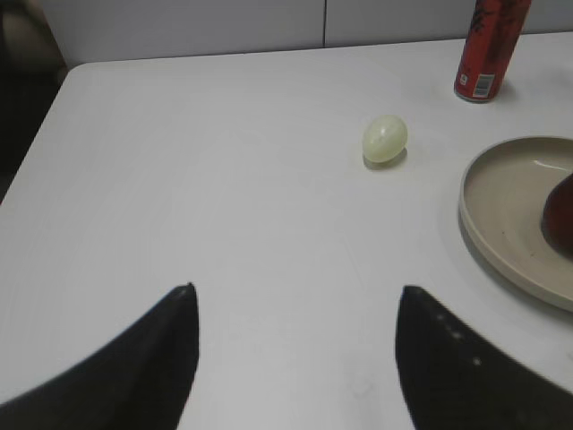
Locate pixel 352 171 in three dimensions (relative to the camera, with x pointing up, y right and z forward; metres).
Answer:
(0.031, 0.070, 0.466)

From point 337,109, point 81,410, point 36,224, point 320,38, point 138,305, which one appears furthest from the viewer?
point 320,38

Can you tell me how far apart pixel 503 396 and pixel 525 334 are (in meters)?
0.309

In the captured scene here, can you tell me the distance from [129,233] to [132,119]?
187 mm

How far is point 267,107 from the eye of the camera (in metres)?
0.556

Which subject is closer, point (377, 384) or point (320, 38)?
point (377, 384)

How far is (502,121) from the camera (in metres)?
0.517

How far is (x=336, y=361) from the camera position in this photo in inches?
12.96

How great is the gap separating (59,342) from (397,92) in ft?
1.511

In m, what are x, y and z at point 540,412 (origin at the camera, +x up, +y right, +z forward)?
(-0.031, 0.038, 0.066)

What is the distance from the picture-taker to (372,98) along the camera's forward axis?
559mm

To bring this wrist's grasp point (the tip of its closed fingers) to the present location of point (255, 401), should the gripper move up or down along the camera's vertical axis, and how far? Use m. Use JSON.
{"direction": "down", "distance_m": 0.107}

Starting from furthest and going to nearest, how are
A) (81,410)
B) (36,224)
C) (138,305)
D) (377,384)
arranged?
(36,224), (138,305), (377,384), (81,410)

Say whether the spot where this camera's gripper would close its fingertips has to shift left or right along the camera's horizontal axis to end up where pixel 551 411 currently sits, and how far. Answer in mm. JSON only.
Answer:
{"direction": "right", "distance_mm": 37}

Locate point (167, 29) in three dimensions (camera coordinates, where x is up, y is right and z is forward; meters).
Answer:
(0.241, -0.167, 0.623)

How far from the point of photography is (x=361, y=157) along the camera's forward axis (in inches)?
18.94

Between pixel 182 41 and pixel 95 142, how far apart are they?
0.704ft

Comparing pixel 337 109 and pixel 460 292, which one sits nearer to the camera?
pixel 460 292

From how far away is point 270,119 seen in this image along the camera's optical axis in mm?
536

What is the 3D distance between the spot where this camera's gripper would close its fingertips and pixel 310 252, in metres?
0.277

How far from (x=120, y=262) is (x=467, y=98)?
441 mm

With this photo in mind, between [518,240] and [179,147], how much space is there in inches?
14.18

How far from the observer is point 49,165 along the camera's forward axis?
49.5cm

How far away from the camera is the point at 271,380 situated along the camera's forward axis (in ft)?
1.061

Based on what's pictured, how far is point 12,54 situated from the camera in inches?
25.45

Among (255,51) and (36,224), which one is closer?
(36,224)

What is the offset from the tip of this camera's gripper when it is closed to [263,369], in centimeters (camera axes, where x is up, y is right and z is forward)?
(-9.0, -2.0, 20.9)
